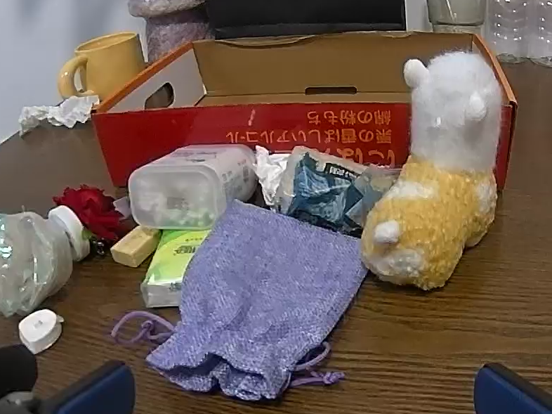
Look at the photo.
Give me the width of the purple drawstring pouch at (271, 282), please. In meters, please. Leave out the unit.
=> 0.081
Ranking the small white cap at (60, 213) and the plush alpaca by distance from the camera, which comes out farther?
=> small white cap
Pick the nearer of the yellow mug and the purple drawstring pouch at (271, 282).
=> purple drawstring pouch
